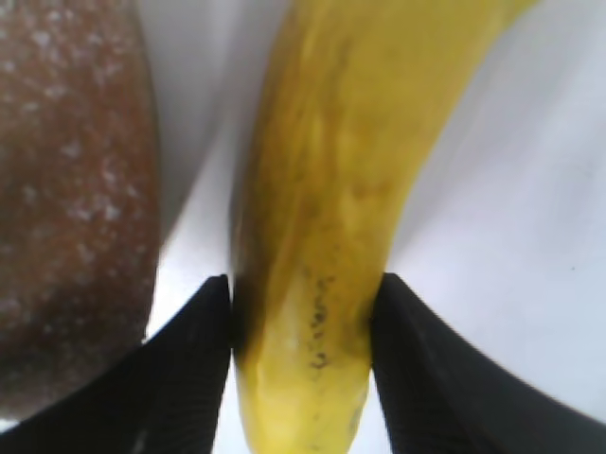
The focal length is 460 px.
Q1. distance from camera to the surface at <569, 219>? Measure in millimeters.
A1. About 131 mm.

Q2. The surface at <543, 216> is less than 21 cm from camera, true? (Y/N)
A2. Y

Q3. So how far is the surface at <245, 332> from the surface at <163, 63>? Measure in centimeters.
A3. The distance is about 6.4 cm.

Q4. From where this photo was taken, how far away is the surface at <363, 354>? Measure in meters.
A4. Approximately 0.107 m.

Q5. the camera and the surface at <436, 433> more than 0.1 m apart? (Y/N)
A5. N

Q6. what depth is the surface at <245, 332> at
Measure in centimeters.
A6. 10.4 cm.

